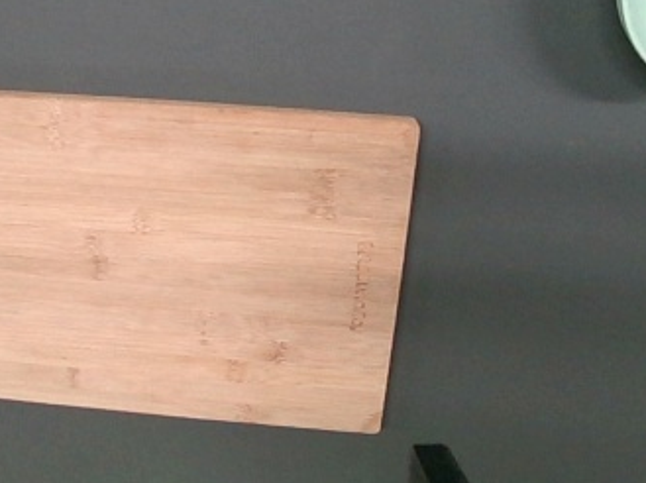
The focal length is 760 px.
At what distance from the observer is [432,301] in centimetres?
54.9

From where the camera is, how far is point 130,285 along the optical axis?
531mm

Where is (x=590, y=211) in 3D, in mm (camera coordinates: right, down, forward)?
(176, -21, 527)

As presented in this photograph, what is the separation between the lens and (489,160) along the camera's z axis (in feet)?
1.680

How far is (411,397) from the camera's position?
57.8 centimetres

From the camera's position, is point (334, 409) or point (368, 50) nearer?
point (368, 50)

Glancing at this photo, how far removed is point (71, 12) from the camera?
47.1cm

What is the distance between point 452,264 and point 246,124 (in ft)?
0.566

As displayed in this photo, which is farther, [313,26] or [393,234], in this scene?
[393,234]

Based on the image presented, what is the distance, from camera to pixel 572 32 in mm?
483

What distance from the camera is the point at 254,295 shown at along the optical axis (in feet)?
1.755

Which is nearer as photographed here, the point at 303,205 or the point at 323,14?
the point at 323,14

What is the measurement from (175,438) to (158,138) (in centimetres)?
24.2

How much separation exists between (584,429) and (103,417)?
36.2 centimetres

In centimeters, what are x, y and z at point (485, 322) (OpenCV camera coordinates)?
(11.3, 5.7, 55.6)

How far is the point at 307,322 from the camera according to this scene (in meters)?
0.544

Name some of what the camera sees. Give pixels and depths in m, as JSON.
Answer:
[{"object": "wooden cutting board", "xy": [173, 258], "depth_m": 0.523}]

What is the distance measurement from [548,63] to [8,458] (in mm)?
499
